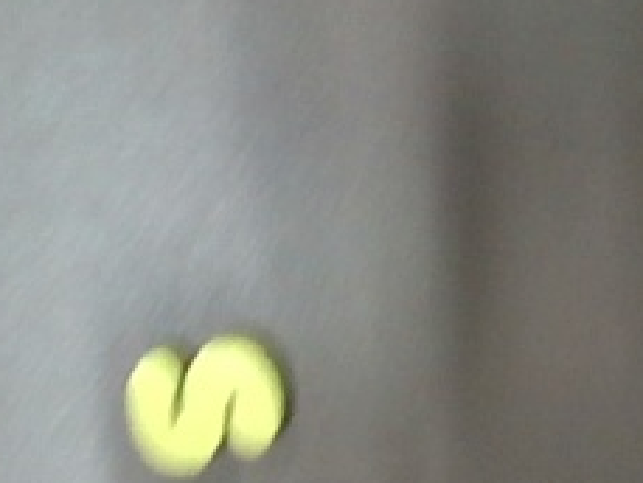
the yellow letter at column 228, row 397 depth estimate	18.0 centimeters
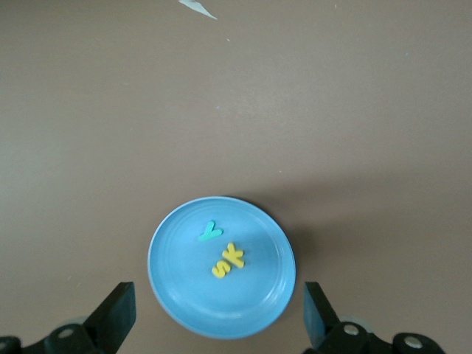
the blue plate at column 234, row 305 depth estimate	40.0 centimeters
